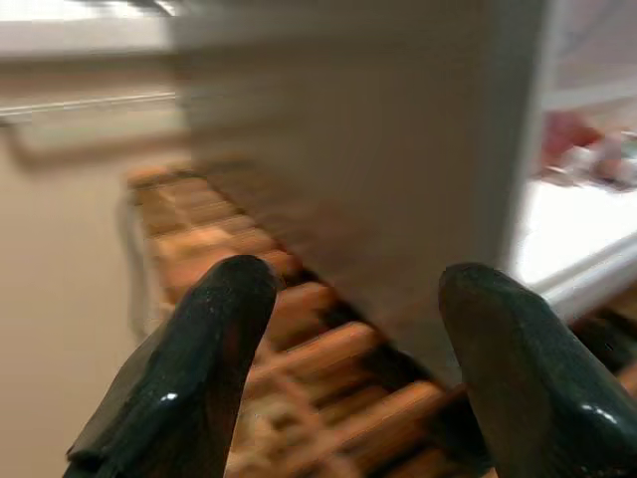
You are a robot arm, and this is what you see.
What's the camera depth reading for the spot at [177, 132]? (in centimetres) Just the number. 46
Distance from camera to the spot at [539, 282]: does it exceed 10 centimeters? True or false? True.
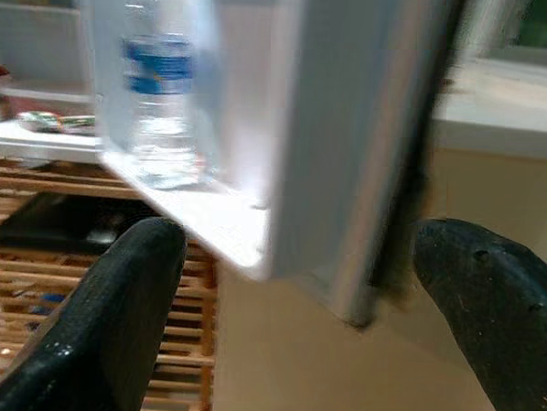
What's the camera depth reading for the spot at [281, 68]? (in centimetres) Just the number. 19
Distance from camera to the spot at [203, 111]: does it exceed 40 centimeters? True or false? False.
